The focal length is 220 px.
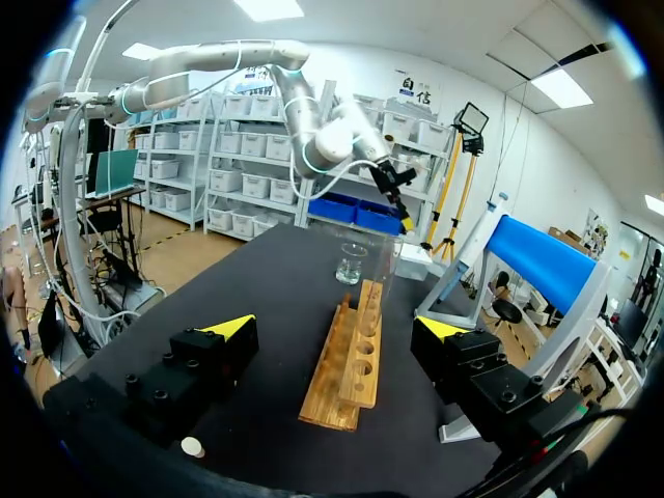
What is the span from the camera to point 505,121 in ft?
5.779

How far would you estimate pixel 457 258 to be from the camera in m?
0.380

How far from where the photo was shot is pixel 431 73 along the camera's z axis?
178.3 centimetres

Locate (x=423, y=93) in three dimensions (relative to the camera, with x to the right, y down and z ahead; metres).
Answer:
(0.982, -1.676, 1.898)

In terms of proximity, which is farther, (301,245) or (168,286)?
(168,286)

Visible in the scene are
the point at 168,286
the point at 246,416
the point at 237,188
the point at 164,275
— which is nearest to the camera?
the point at 246,416

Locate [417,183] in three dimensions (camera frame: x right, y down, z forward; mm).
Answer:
(709, -523, 1773)

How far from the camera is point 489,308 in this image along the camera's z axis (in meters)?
1.894

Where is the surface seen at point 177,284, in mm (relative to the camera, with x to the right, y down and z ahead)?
(-1242, 328, 1367)

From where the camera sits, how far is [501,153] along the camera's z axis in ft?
6.255

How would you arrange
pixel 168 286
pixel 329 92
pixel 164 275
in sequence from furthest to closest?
pixel 329 92 > pixel 164 275 > pixel 168 286

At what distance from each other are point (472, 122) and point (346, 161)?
3.865ft

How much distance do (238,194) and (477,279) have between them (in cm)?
305.2

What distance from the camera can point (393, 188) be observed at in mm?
556

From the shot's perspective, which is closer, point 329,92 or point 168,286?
point 168,286

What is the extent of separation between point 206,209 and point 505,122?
3.743m

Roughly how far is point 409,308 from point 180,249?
2.240 meters

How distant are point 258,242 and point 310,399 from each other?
507 millimetres

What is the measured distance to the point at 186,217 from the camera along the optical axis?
2.316 metres

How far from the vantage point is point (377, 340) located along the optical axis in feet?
0.784

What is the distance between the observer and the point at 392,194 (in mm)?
563

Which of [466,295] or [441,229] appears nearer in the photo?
[466,295]

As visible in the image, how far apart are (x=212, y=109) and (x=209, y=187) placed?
976 mm
